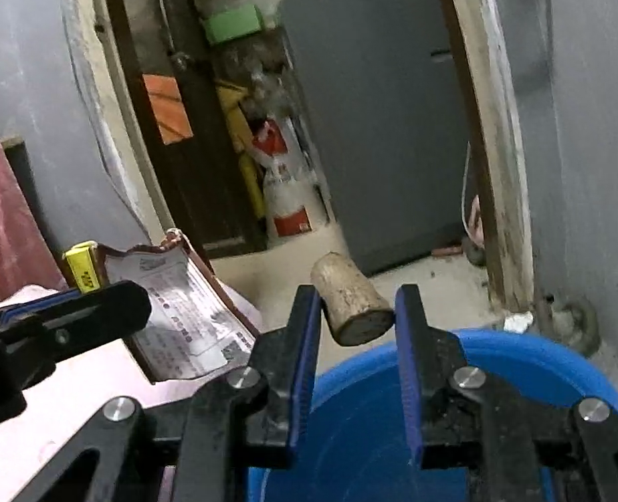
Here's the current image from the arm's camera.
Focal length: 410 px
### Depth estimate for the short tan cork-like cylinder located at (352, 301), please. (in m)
0.121

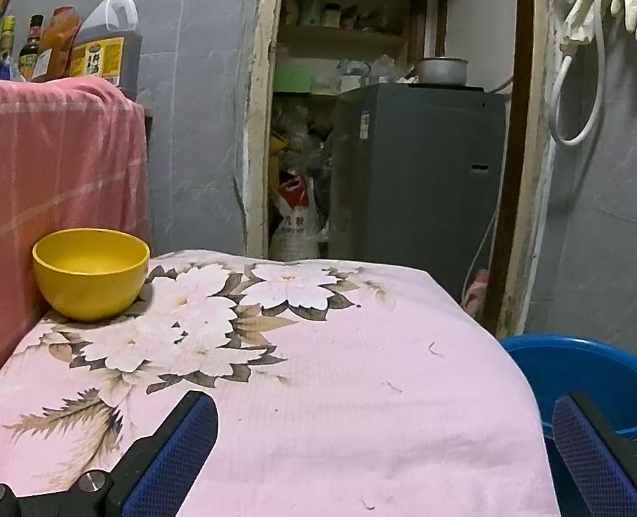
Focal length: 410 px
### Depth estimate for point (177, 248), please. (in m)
0.865

